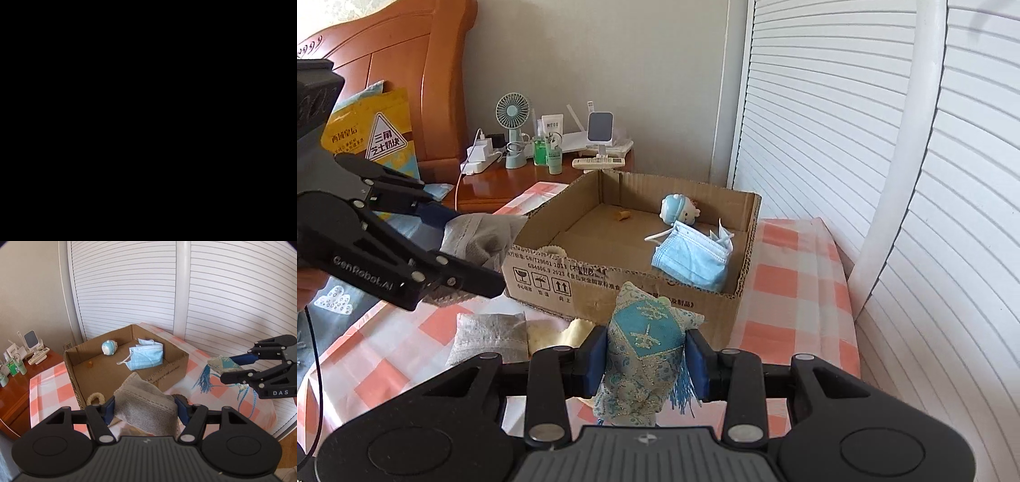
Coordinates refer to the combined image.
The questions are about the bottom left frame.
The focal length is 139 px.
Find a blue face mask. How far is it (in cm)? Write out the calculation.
Position in the image: (146, 357)
Endpoints: (138, 344), (142, 368)
Size in pixels = sqrt((142 - 138)^2 + (368 - 344)^2) = 24 px
Real size: about 6.5 cm
Distance from the camera = focal length * real size / size in pixels = 139 * 6.5 / 24 = 37.6 cm
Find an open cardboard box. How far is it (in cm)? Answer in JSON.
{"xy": [168, 369], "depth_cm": 27.8}
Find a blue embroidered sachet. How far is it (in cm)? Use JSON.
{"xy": [224, 364], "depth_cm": 18.1}
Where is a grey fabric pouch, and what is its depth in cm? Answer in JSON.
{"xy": [146, 406], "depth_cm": 12.6}
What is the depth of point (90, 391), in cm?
31.3
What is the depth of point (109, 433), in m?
0.064
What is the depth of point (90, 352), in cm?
41.3
